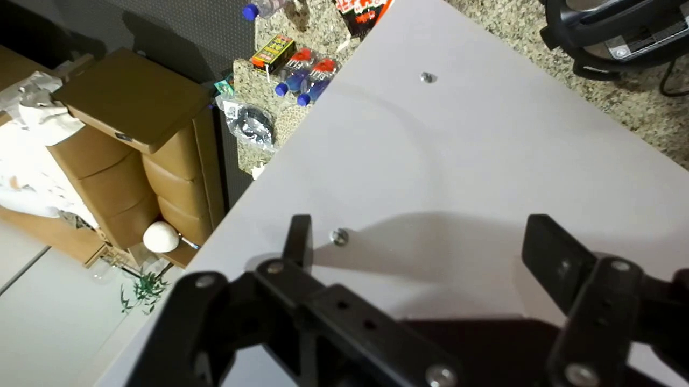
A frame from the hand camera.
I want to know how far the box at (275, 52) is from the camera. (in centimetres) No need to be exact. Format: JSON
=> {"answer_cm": 105}
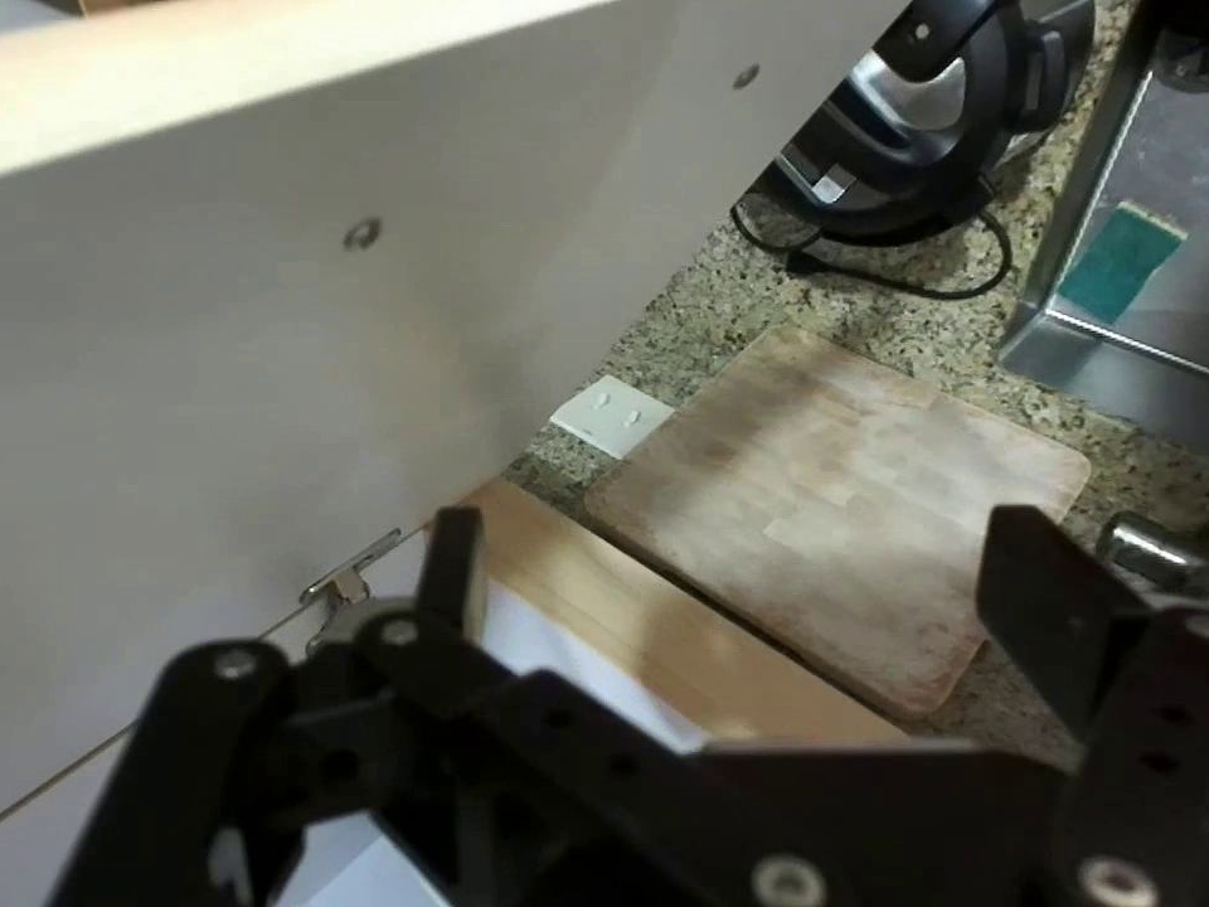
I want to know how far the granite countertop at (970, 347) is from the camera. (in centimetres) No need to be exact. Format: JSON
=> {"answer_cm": 98}
